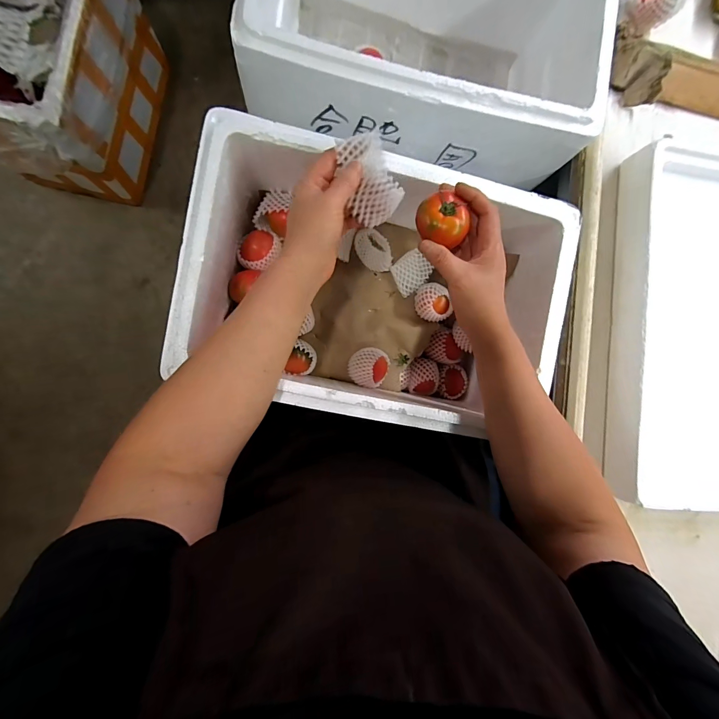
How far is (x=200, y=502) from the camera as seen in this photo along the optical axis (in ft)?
0.890

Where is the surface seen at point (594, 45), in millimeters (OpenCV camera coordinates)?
(292, -391, 425)

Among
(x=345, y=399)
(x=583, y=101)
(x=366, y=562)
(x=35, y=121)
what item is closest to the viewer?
(x=366, y=562)

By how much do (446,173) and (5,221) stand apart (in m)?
1.413

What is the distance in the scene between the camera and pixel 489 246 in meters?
0.342

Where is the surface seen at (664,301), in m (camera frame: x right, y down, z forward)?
(0.558, -0.105, 0.624)

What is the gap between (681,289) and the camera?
0.602m

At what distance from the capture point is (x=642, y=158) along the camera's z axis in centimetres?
44.4

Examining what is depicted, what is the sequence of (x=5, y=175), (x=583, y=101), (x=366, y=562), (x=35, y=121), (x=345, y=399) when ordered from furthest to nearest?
(x=5, y=175) → (x=35, y=121) → (x=583, y=101) → (x=345, y=399) → (x=366, y=562)

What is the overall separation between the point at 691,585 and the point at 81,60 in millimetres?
1528

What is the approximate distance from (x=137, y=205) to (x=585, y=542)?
4.551 ft

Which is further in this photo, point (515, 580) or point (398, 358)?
point (398, 358)

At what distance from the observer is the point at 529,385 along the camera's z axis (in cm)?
36.3

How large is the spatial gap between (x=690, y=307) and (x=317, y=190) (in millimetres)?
672

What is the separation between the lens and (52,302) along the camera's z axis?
1086mm

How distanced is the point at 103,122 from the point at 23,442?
3.358 feet

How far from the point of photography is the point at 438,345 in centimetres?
54.8

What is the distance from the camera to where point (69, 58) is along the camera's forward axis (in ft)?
2.481

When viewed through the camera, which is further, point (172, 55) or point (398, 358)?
point (172, 55)

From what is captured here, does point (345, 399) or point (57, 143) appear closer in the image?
point (345, 399)

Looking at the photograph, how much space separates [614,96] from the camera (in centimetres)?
47.4

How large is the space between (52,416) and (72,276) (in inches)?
18.91

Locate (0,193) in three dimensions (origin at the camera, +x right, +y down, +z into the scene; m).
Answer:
(-1.112, -0.514, 1.056)
